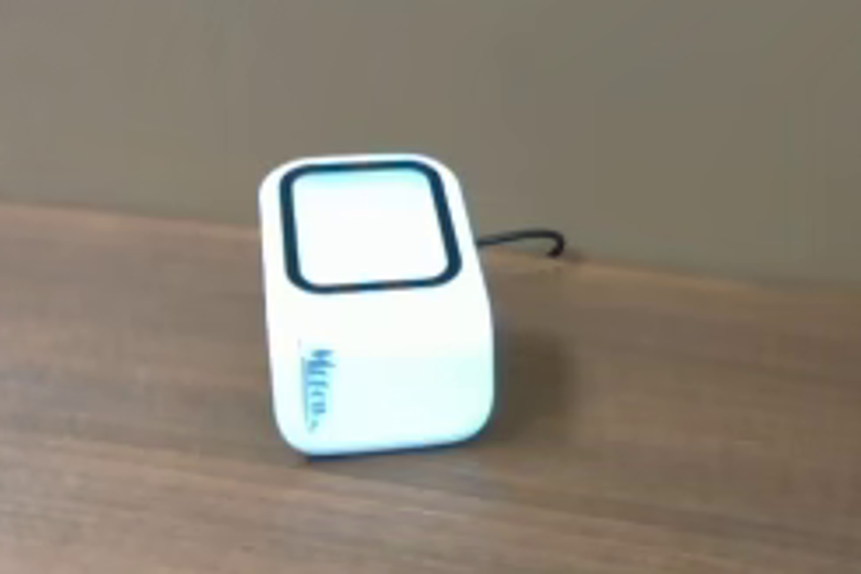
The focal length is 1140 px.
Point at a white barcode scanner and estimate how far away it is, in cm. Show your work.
Location: (376, 292)
Opposite edges: (266, 310), (486, 295)
Size in the image = √((486 - 266)² + (310 - 295)²) = 221 px
True size ≈ 9.0 cm
Distance from the camera = focal length · true size / size in the image = 1140 · 9.0 / 221 = 46.4 cm
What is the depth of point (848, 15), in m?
0.573
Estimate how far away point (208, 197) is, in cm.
69.3
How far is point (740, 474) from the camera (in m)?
0.465
